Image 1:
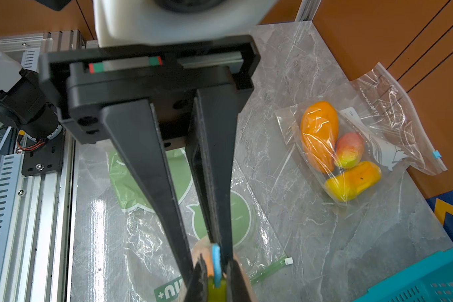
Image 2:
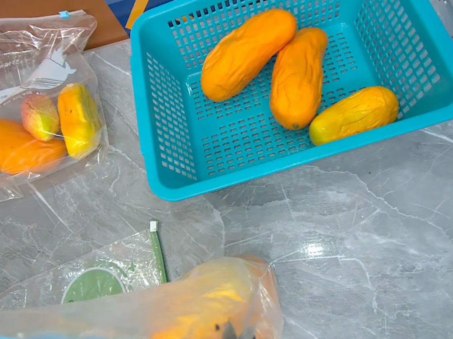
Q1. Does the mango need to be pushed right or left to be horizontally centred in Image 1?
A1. left

